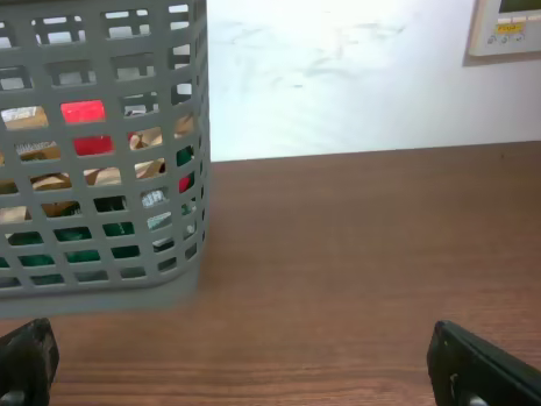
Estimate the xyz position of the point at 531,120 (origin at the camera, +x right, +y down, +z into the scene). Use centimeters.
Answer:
(41.7, -13.3, 63.1)

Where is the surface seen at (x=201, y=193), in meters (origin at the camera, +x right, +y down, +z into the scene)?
(-0.059, -0.008, 0.320)

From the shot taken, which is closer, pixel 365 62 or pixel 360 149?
pixel 365 62

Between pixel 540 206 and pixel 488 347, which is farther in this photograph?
pixel 540 206

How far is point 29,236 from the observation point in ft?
0.895

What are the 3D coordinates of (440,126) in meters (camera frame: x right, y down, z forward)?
(0.273, -0.124, 0.627)

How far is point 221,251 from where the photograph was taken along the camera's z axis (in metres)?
0.411

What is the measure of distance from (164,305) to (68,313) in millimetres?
89

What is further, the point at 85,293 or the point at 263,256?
the point at 263,256

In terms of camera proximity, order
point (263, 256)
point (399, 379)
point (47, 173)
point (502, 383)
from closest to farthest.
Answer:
point (502, 383), point (47, 173), point (399, 379), point (263, 256)

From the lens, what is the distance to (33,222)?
0.260 meters

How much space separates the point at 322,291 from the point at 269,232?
11.1 centimetres

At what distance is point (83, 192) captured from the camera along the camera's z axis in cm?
25.0

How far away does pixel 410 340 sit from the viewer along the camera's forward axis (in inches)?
12.00

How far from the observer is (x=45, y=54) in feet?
0.651

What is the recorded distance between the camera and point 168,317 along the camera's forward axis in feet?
1.084

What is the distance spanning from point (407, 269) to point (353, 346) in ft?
0.374

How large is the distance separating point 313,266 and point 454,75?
400 mm

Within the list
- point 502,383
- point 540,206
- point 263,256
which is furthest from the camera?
point 540,206

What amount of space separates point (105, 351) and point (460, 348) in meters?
0.290

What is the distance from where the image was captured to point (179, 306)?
34.0 cm

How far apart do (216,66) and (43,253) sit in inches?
14.83

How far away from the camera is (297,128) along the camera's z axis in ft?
2.008
